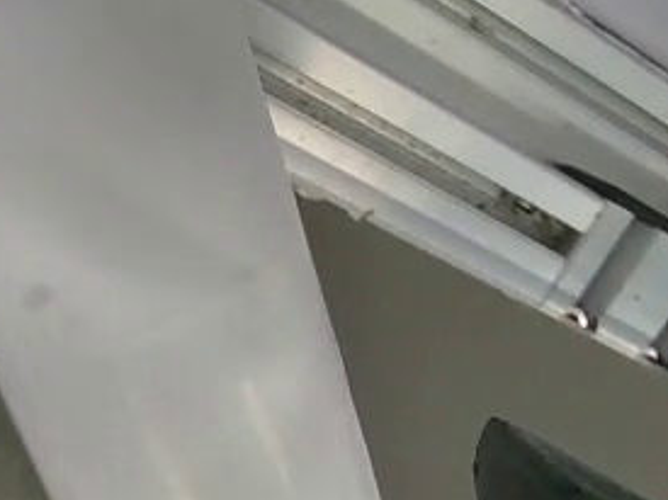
How far away from the viewer does pixel (309, 95) sit in cm? Answer in JSON. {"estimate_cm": 22.8}
Is it the aluminium rail at pixel (535, 188) or pixel (659, 188) that's closer to the camera? Answer in JSON. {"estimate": "aluminium rail at pixel (535, 188)"}
Could you check if pixel (487, 416) is closer to the camera than 20 centimetres? Answer in JSON. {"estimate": false}
Please tell me the depth of pixel (385, 202) as seen from the camera. Measure in cm. Answer in JSON. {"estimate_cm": 23.8}
Between pixel (309, 95) and the aluminium rail at pixel (535, 188), how far is it in cm? Answer in JSON. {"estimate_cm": 6.9}
